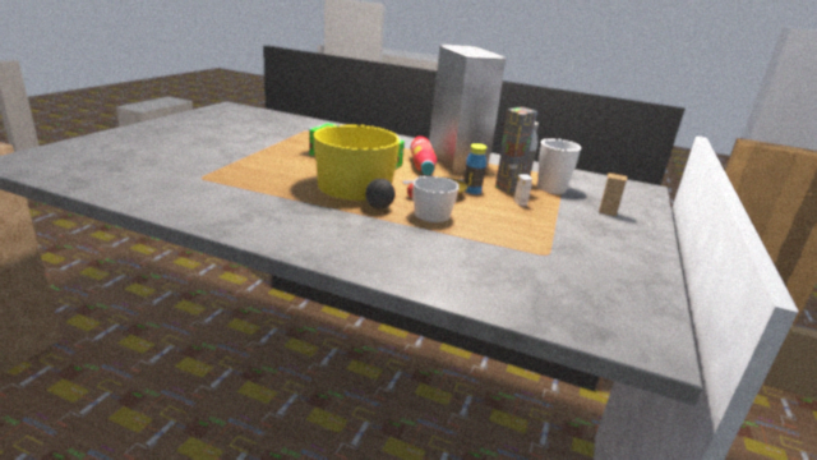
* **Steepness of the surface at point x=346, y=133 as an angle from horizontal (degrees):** 88
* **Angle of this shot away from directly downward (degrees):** 64
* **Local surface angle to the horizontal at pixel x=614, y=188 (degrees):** 90
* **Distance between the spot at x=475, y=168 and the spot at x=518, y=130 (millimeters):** 113
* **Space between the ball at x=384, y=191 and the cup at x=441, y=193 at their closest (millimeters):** 32
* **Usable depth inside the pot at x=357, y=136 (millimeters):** 102
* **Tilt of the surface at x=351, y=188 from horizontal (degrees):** 84
